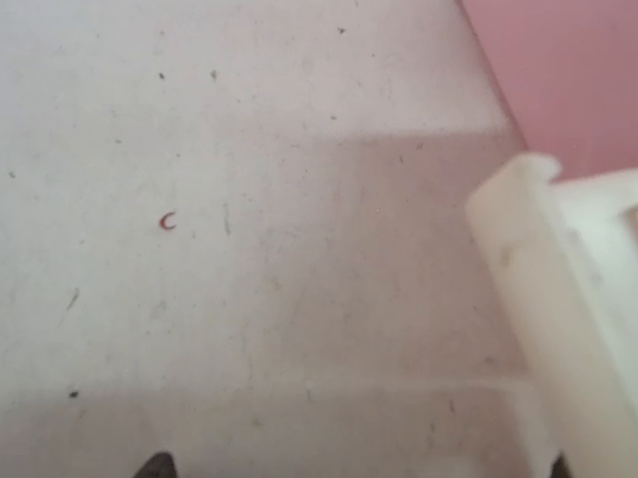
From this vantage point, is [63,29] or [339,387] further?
[63,29]

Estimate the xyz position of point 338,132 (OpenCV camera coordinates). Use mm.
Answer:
(5, -25, 129)

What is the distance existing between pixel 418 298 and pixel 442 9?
0.257 ft

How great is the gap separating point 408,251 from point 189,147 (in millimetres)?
57

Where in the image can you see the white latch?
(619, 347)

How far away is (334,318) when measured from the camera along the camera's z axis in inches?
4.58

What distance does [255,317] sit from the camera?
116mm

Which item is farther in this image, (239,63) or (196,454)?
(239,63)

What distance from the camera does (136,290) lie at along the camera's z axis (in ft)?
0.38

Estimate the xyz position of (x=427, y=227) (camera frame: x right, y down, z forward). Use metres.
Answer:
(0.026, -0.003, 0.123)

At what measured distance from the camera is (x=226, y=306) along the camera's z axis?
11.6cm

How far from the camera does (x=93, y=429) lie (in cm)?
10.9

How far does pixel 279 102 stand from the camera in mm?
131

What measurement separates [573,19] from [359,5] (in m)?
0.06

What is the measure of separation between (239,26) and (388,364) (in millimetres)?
89

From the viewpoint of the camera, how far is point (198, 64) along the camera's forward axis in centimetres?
13.3

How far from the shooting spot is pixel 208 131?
128 mm
